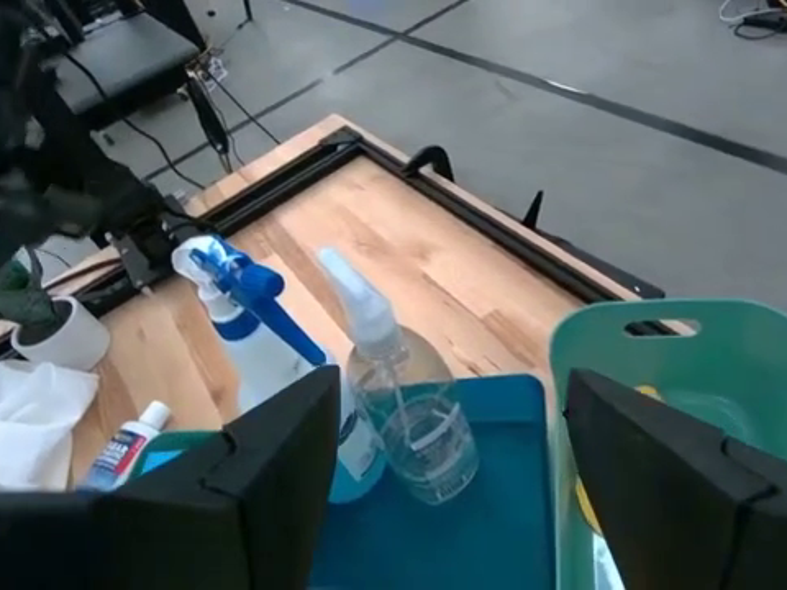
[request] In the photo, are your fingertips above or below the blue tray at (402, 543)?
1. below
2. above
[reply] 2
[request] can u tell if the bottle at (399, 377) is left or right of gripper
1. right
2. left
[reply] 2
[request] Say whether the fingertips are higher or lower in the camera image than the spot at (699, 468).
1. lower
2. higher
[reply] 2
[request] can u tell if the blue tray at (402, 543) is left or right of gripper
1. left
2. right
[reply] 1
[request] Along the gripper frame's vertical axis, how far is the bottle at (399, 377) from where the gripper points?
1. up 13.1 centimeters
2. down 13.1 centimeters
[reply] 2
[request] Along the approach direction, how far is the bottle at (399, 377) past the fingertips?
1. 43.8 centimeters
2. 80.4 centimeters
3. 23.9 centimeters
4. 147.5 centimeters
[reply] 3
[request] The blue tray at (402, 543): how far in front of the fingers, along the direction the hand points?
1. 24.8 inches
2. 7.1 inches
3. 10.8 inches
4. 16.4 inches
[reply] 3
